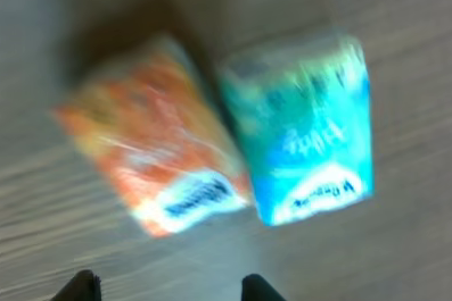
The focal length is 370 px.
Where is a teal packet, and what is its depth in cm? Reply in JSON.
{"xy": [295, 85], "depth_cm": 13.3}
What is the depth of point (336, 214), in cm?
20.7
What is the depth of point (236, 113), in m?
0.141
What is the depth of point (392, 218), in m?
0.214
